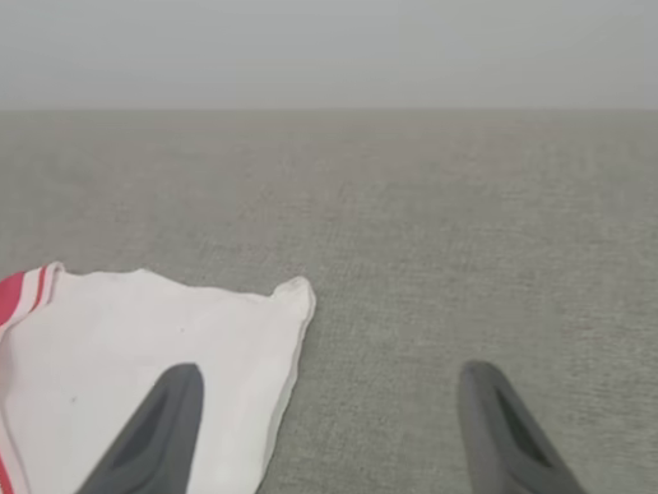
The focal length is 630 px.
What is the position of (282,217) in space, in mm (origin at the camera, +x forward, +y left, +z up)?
(290, 21, 13)

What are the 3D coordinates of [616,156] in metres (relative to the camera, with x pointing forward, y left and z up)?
(0.291, -0.131, 0.041)

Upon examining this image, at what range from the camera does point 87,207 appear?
1.056 feet

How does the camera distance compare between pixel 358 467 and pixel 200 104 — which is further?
pixel 200 104

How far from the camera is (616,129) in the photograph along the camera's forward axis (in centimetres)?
30.8

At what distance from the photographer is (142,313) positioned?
0.803ft

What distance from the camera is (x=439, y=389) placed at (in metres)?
0.21

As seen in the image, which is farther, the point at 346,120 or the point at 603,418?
the point at 346,120

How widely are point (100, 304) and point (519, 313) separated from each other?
0.530 ft

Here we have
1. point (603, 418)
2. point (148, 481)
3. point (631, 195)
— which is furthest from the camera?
point (631, 195)

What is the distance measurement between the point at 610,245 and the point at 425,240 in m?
0.07

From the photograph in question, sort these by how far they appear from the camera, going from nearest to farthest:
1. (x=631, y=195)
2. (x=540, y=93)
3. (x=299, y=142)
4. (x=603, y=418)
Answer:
(x=603, y=418)
(x=631, y=195)
(x=299, y=142)
(x=540, y=93)

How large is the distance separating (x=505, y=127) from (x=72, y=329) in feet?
0.73

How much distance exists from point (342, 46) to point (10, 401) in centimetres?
35.0

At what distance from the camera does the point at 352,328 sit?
0.775 feet

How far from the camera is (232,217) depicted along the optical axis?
0.30m

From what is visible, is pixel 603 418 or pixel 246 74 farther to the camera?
pixel 246 74

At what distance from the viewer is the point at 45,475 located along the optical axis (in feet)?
0.65

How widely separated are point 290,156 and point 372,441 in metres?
0.17

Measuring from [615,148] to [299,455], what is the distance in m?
0.20

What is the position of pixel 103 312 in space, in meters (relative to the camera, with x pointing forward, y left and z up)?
(0.247, 0.089, -0.026)

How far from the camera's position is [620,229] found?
254mm

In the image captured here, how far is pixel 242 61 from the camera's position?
0.50 m
